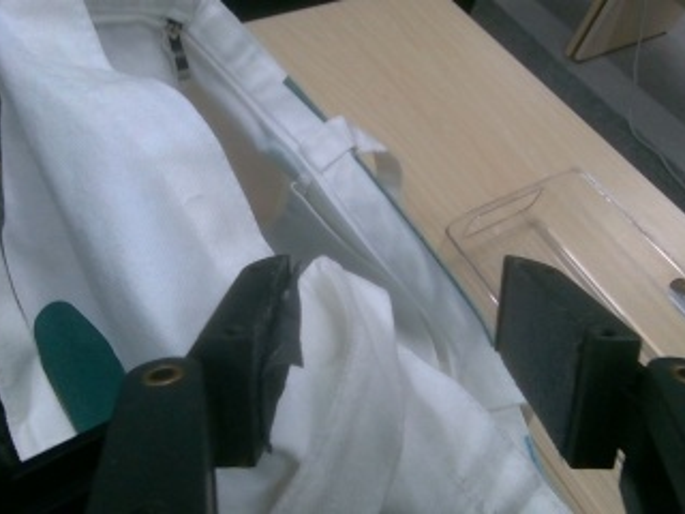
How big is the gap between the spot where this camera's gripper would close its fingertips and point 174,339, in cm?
6.6

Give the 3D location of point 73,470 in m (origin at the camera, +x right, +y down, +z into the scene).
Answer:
(-0.037, 0.029, 0.064)

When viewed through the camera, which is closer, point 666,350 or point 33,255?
point 33,255

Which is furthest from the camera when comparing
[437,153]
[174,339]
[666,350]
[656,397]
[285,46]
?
[285,46]

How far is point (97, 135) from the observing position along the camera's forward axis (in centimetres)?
15.4

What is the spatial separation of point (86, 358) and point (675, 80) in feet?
7.05

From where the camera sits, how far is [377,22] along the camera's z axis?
2.005 ft

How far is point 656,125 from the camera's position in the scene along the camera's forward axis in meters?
1.57

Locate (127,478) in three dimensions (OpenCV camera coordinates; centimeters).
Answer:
(-2.2, 2.3, 4.8)

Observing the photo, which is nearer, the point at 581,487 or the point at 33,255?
the point at 33,255

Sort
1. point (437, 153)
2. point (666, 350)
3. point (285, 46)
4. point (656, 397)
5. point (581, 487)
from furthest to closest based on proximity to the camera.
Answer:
point (285, 46) → point (437, 153) → point (666, 350) → point (581, 487) → point (656, 397)

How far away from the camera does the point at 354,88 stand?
1.771 feet

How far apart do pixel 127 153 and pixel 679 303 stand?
0.49 meters

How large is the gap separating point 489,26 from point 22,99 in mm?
1925

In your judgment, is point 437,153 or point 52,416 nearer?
point 52,416

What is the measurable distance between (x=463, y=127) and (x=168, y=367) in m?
0.51

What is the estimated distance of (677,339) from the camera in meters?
0.41

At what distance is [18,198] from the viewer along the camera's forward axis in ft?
0.71

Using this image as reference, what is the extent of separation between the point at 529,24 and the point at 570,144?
156.0cm

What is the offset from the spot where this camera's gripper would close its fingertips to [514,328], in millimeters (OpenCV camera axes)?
(25, 9, -15)

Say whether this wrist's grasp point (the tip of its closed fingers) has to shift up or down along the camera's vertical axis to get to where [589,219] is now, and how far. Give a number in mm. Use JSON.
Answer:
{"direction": "up", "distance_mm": 45}

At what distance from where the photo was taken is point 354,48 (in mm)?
578

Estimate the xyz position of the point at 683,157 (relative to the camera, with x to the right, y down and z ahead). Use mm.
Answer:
(1129, -329, 1501)

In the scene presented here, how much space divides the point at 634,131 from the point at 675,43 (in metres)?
0.64

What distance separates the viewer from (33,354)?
9.74 inches

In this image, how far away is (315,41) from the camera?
0.58 meters

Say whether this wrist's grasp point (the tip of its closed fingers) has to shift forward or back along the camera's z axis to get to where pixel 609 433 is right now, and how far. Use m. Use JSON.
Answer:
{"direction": "back", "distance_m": 0.039}
